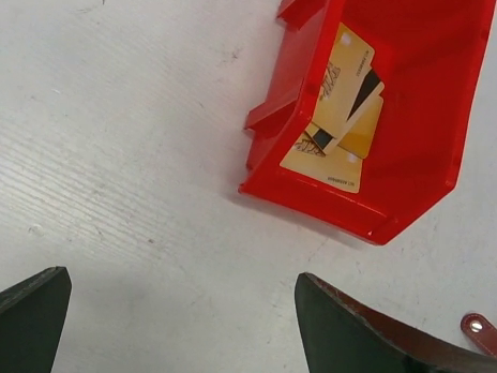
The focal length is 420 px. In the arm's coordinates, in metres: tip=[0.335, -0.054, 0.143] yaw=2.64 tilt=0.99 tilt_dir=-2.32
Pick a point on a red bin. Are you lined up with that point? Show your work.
Red bin: pixel (424, 18)
Spot straight below the gripper: (119, 269)
Error right in the picture ≈ 0.210 m
Error up in the picture ≈ 0.183 m
Picture right, in the arm's axes = (cos(yaw), sin(yaw)) = (cos(2.64), sin(2.64)) = (-0.877, 0.481)
Picture up, in the arm's axes = (-sin(yaw), cos(yaw)) = (-0.481, -0.877)
Move = error right × picture right + error up × picture up = 0.210 × (-0.877, 0.481) + 0.183 × (-0.481, -0.877) = (-0.272, -0.059) m
New position = tip + move = (0.335, -0.054) + (-0.272, -0.059) = (0.063, -0.113) m
Length of the move = √((-0.272)² + (-0.059)²) = 0.278 m
Lined up (within 0.02 m)? 0.278 ≥ 0.02, so no
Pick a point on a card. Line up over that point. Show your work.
Card: pixel (352, 55)
Spot straight below the gripper: (119, 269)
Error right in the picture ≈ 0.174 m
Error up in the picture ≈ 0.165 m
Picture right, in the arm's axes = (cos(yaw), sin(yaw)) = (cos(2.64), sin(2.64)) = (-0.877, 0.481)
Picture up, in the arm's axes = (-sin(yaw), cos(yaw)) = (-0.481, -0.877)
Move = error right × picture right + error up × picture up = 0.174 × (-0.877, 0.481) + 0.165 × (-0.481, -0.877) = (-0.232, -0.061) m
New position = tip + move = (0.335, -0.054) + (-0.232, -0.061) = (0.103, -0.115) m
Length of the move = √((-0.232)² + (-0.061)²) = 0.240 m
Lined up before moving (within 0.02 m)? 0.240 ≥ 0.02, so no
